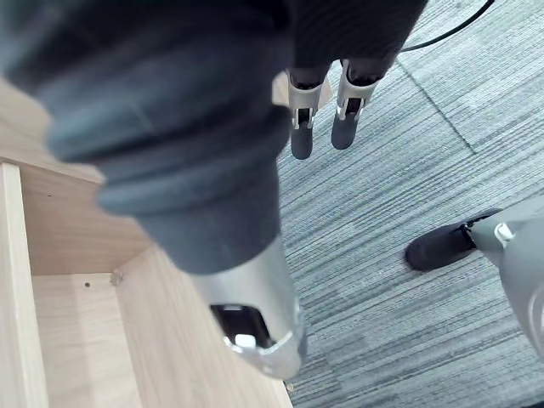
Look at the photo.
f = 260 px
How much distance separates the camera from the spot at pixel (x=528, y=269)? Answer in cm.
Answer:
13.6 cm
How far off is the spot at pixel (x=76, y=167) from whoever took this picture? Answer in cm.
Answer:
36.7 cm
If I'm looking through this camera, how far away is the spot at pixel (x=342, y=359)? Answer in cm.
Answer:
53.7 cm
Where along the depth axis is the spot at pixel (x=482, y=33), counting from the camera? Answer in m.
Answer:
0.530 m
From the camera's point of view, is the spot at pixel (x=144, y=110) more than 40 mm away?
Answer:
yes
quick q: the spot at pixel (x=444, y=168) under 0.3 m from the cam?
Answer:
no
